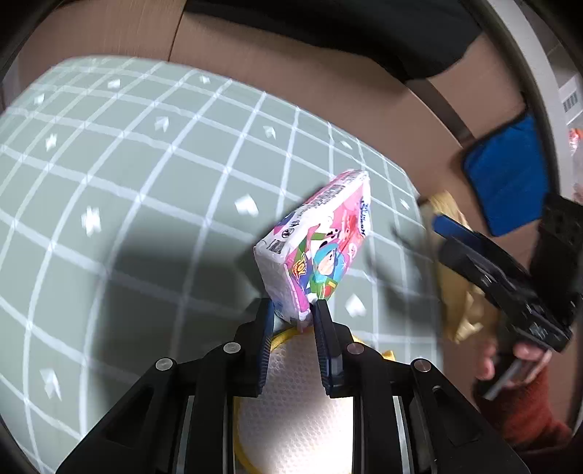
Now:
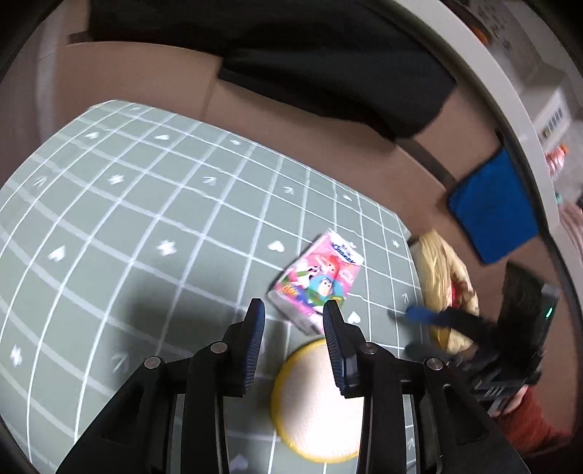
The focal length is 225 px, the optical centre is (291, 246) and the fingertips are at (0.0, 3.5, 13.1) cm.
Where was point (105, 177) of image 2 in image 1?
[42, 143]
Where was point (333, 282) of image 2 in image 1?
[337, 258]
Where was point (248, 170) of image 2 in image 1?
[216, 109]
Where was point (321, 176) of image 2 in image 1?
[313, 117]
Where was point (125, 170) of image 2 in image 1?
[63, 128]
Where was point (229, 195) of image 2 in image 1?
[186, 140]
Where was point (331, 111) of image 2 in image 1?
[330, 42]
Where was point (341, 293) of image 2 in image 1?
[339, 274]
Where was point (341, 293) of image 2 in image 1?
[338, 275]
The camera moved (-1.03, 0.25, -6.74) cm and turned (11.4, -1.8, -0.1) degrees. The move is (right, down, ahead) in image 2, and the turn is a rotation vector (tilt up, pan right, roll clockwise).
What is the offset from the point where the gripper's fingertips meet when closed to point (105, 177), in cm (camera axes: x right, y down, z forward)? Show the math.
Match in image 1: (42, 143)
Lens distortion: too large to triangulate
Depth ~ 16.3 cm
Right of the camera ~ -19.2 cm
Down from the camera ~ -7.0 cm
Offset = (right, down, depth) - fingertips = (-19.2, -7.0, 16.3) - (0.0, 3.5, 13.1) = (-19.2, -10.5, 3.2) cm
Between the fingers? no
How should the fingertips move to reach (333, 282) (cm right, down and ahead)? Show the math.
Match in image 1: (337, 258)
Lens distortion: small
With the camera's turn undone = (337, 258) rotated by (-11.4, 1.8, 0.1) degrees = (346, 304)
Parallax in y = 304 - 282 = 22 px
Pixels from centre = 304 - 246 = 58 px
Depth = (focal length * move down - pixels from centre * move ahead) / parallax = (225 * 0.25 - 58 * (-6.74)) / 22 = (56.25 - (-390.92)) / 22 = 447.17 / 22 = 20.3 cm
Right of the camera ~ 3.9 cm
Down from the camera ~ 3.4 cm
Offset = (right, down, depth) - fingertips = (3.9, 3.4, 20.3) - (0.0, 3.5, 13.1) = (3.9, -0.1, 7.2) cm
Between the fingers? no
